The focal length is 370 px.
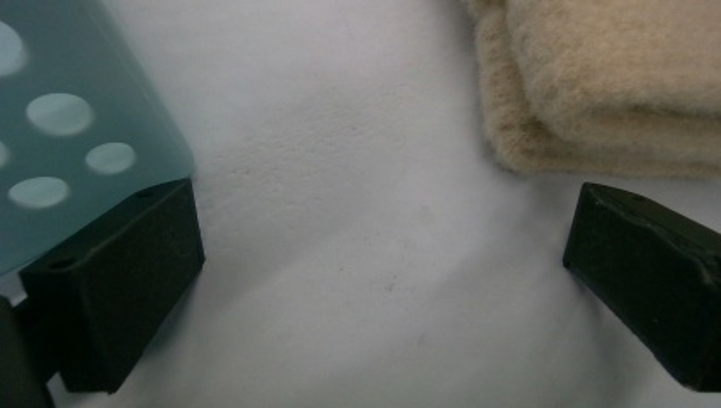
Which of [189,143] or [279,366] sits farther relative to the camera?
[189,143]

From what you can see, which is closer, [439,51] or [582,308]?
[582,308]

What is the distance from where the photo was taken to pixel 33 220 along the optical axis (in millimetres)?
81

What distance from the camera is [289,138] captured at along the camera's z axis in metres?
0.110

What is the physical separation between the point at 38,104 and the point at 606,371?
0.406 ft

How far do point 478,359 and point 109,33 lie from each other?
0.100 metres

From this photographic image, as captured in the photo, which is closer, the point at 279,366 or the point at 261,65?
the point at 279,366

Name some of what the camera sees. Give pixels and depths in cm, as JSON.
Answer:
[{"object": "cuff", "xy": [596, 94], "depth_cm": 7.6}]

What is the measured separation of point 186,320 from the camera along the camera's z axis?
0.282ft

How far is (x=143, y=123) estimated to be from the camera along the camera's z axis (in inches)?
3.15

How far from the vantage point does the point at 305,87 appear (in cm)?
11.9

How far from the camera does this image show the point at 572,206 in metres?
0.104

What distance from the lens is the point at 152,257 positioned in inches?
2.71

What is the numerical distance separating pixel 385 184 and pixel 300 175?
24 millimetres

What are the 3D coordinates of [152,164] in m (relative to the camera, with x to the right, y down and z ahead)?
(-0.049, -0.009, 0.088)

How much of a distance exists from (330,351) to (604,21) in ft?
0.315

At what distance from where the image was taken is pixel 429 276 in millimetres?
93

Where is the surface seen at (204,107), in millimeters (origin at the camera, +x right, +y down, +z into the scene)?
(-48, -30, 114)
